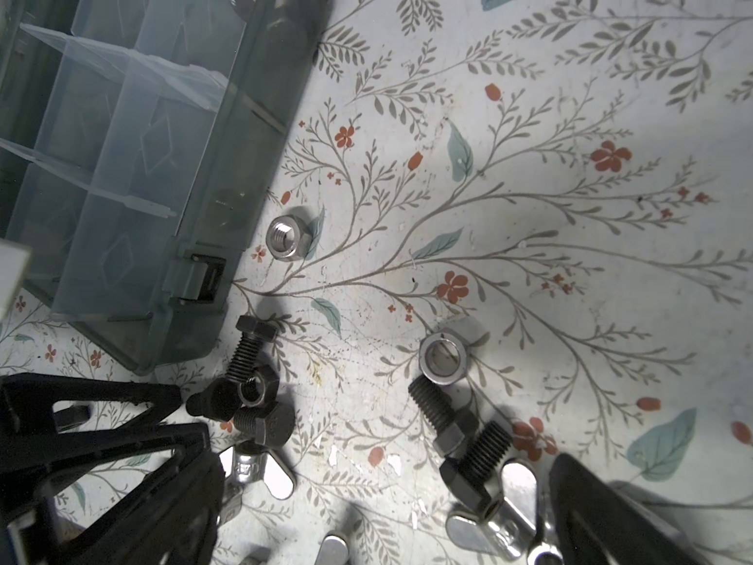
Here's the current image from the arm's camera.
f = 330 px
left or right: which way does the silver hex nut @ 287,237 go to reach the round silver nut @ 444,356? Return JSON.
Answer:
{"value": "right"}
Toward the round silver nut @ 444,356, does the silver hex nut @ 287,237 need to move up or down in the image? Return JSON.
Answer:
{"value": "down"}
